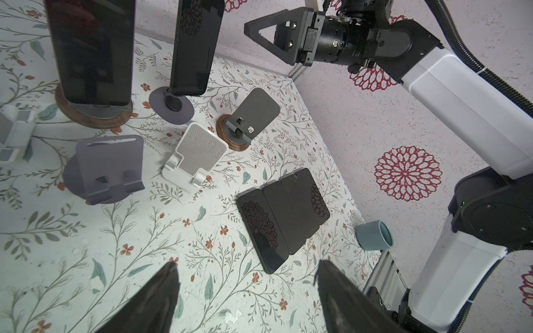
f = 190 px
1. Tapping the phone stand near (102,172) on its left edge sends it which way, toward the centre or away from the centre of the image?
Toward the centre
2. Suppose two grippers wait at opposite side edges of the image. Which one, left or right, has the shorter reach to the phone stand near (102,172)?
Left
